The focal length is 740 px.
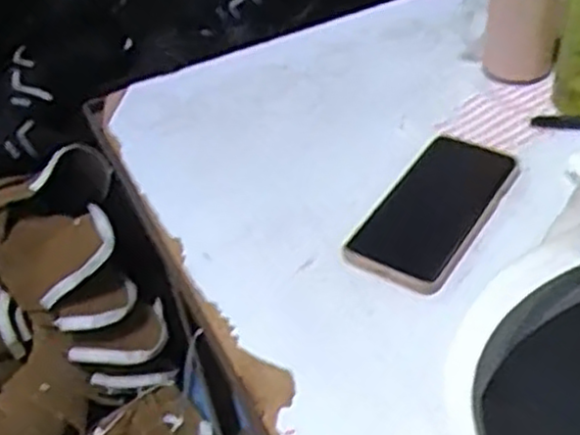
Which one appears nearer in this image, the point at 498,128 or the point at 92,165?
the point at 498,128

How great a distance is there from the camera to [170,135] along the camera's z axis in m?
0.688

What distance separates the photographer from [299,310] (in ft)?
1.712

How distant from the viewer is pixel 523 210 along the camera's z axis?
22.65 inches

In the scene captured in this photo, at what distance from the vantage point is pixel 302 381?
48.0 centimetres

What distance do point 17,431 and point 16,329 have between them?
17.6 cm

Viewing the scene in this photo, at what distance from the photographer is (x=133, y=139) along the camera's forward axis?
2.285 ft

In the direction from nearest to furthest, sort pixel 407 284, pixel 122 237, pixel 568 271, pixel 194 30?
pixel 568 271, pixel 407 284, pixel 122 237, pixel 194 30

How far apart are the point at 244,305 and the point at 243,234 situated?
8.4 cm

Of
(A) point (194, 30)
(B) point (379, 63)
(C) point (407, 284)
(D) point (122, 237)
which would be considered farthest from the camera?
(A) point (194, 30)

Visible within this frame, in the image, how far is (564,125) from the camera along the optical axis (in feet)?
2.137

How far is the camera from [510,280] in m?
0.431

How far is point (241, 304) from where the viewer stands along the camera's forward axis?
0.533m

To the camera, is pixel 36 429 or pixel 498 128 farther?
pixel 36 429

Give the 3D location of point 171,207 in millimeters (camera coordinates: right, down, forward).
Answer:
(-97, -8, 616)

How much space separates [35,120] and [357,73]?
89.1cm

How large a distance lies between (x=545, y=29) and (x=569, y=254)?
33.7cm

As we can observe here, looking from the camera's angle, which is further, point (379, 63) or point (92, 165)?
point (92, 165)

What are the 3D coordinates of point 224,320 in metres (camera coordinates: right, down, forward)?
(-0.045, 0.072, 0.522)

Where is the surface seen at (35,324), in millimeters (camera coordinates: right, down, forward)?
(-445, 188, 1327)

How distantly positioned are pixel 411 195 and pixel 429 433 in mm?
210

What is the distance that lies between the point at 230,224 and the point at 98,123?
230 millimetres

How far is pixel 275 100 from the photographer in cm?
71.0
